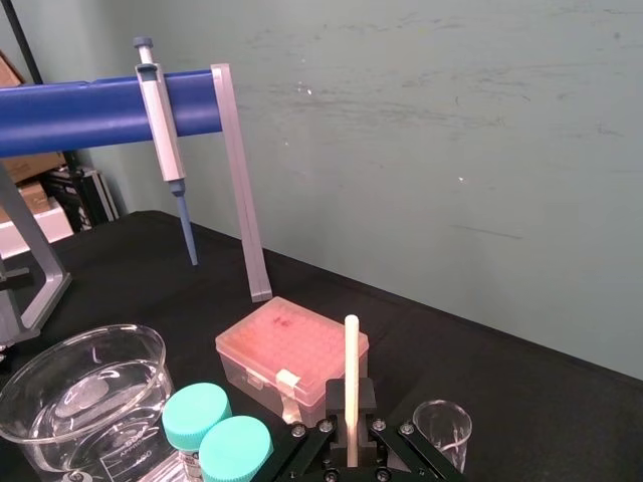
camera to the spot at pixel (261,92) longer than camera to the spot at pixel (45,267)? True or false?
true
Looking at this photo, what's the depth of the spot at pixel (156,41) in inches?
40.5 in
Along the viewing direction, how far away is the spot at pixel (281,268) in inches?
22.6 in
Could you estimate how far the spot at pixel (546,284) is from the camera in inches?
25.9 in
Work out how far the spot at pixel (517,414) is from the camera's viewpoint. Measure in inches.
13.1 in
For the log: distance between the spot at pixel (517,414) and the spot at pixel (281,268) in inches?
13.7 in
